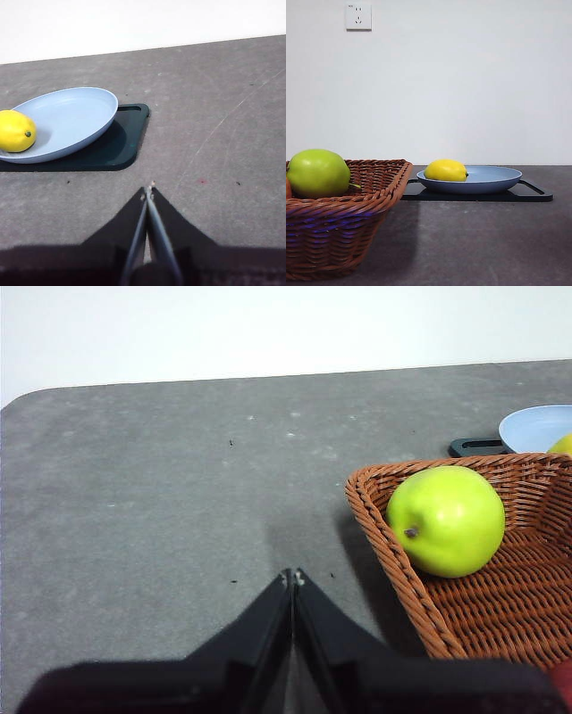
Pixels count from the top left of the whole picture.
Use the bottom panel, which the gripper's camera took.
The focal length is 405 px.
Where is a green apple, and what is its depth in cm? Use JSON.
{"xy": [447, 520], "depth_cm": 24.0}
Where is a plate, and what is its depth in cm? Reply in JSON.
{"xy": [536, 428], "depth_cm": 48.9}
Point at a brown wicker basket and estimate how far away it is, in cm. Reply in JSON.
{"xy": [501, 598], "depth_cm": 26.6}
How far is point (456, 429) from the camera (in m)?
0.53
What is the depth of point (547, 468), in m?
0.32
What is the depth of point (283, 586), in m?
0.12
